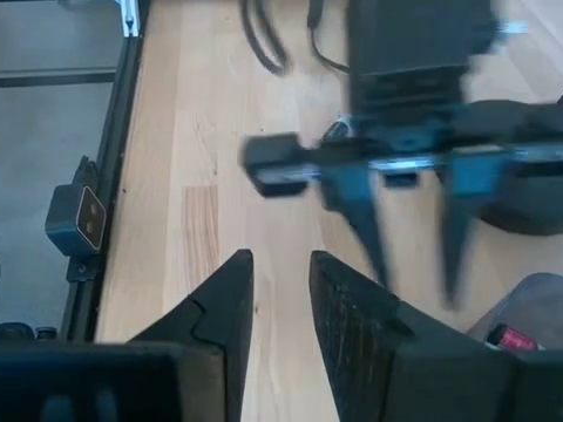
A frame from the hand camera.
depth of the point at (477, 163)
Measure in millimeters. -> ~205 millimeters.
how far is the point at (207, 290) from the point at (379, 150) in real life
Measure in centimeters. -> ~15.9 centimeters.
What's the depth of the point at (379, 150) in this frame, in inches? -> ~8.4 inches.
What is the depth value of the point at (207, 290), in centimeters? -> ~7.9 centimeters.
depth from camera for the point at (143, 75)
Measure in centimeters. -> ~45.8 centimeters.
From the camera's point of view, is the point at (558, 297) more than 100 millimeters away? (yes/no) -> Yes.
